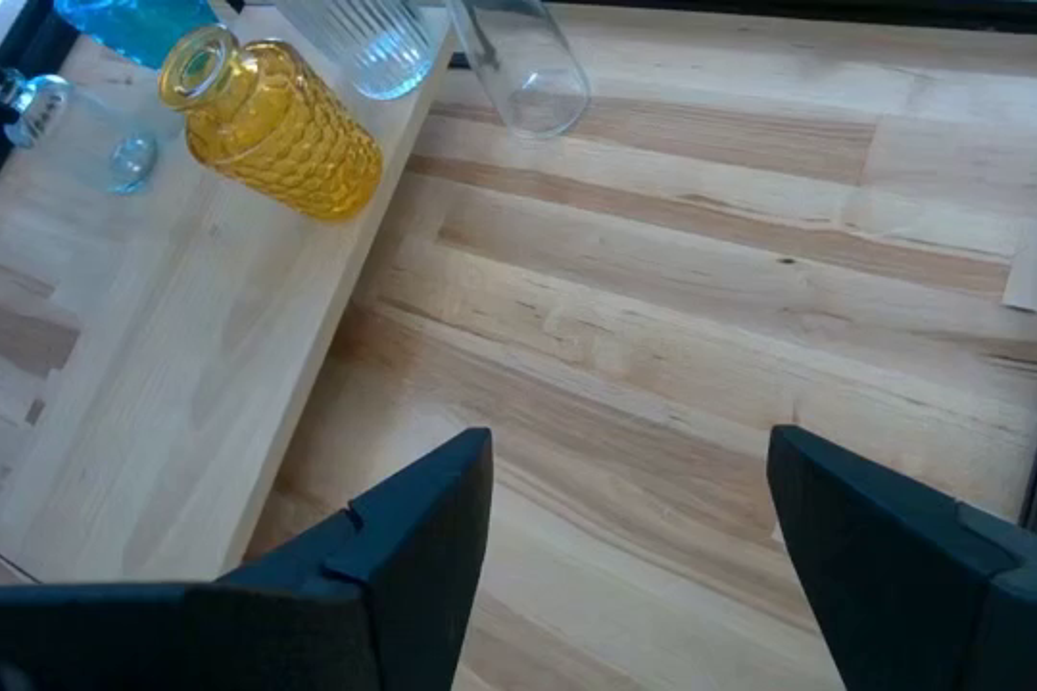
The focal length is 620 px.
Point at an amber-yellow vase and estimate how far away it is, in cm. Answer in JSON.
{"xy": [275, 135], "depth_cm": 29.5}
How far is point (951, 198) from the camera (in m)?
0.300
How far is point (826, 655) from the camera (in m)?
0.264
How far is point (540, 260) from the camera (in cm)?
36.5
